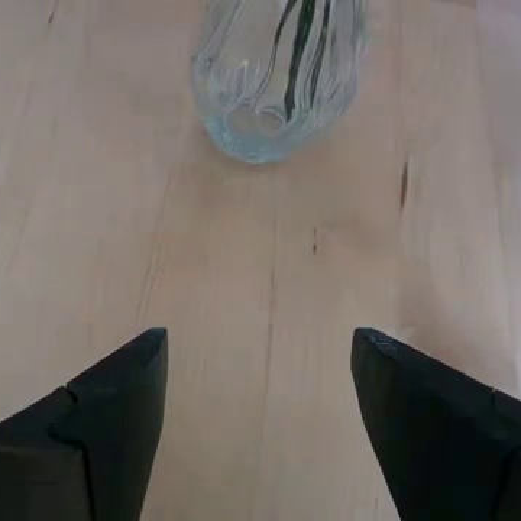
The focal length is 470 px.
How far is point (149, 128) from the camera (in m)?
0.194
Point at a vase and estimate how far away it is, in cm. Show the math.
Location: (282, 73)
Edges: (193, 81), (358, 81)
Apparent size = 358 - 193 = 165 px
True size: about 5.9 cm
Depth = focal length * true size / apparent size = 470 * 5.9 / 165 = 16.8 cm
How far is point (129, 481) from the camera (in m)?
0.077
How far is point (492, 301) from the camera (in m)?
0.185
